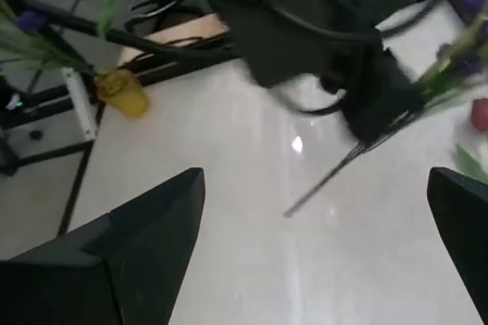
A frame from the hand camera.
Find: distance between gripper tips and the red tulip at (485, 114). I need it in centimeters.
Looks like 42.8 cm.
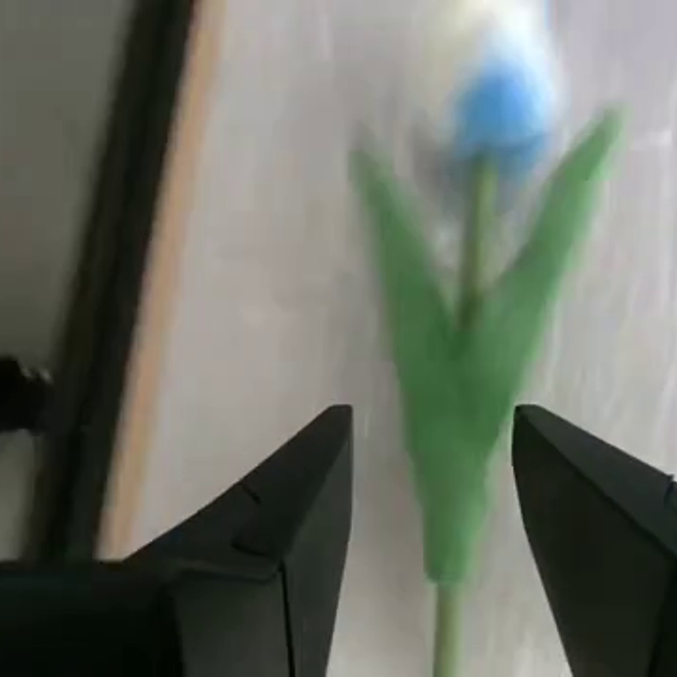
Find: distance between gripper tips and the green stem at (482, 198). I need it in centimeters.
Looks like 6.7 cm.
